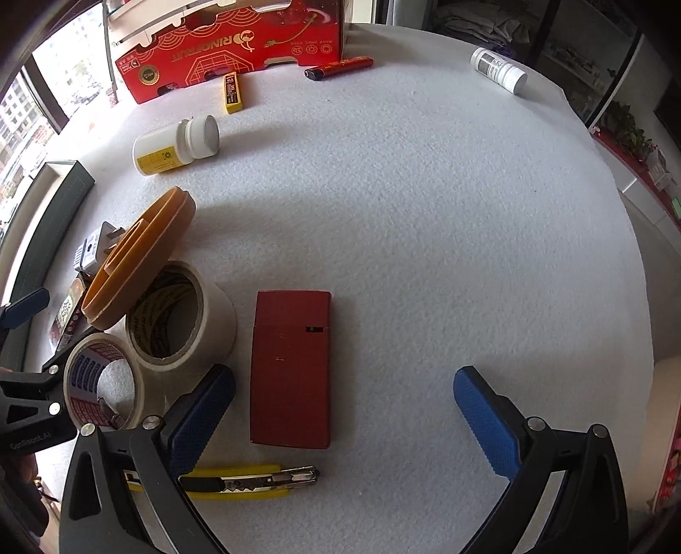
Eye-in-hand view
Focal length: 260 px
Report the depth value at point x=226, y=421.
a: 10 centimetres b: 3 centimetres c: 6 centimetres d: 19 centimetres
=> a
Looking at this photo, what's the depth of point x=359, y=156?
a: 15 centimetres b: 10 centimetres
=> a
How far away from the viewer does point x=329, y=284 sit?
a: 20 centimetres b: 8 centimetres c: 13 centimetres
=> c
What is the distance between point x=313, y=322 and point x=347, y=181, measured point to point?
a: 16 centimetres b: 9 centimetres
=> b
